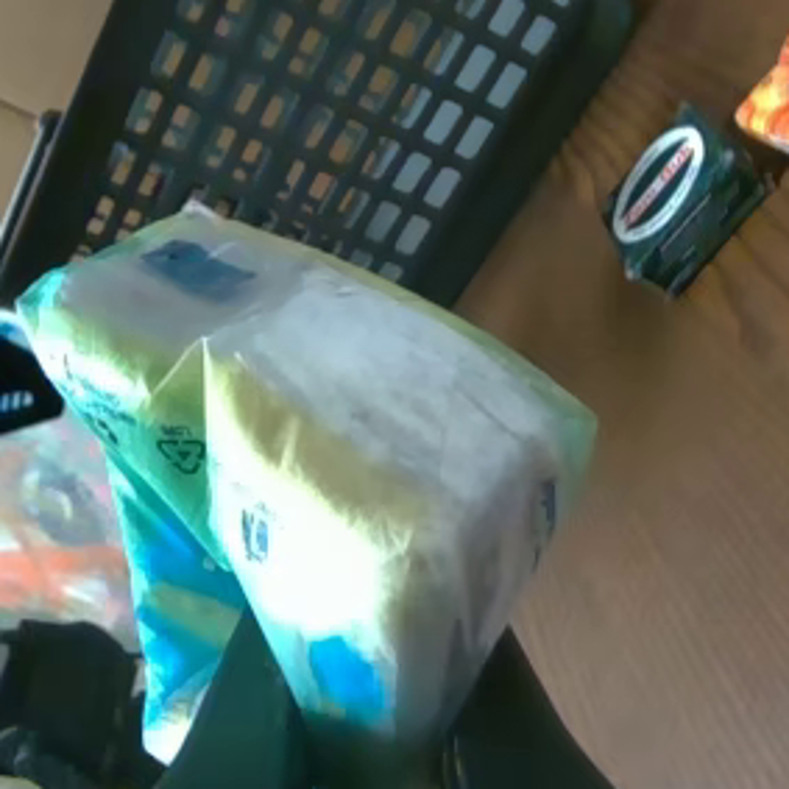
What's the z-distance of the dark green Zam-Buk box from the camera?
[1] 14 cm
[2] 36 cm
[3] 9 cm
[4] 23 cm
=> [2]
Ignore everything else; how wide is the dark green Zam-Buk box?
[1] 3 cm
[2] 1 cm
[3] 14 cm
[4] 6 cm
=> [4]
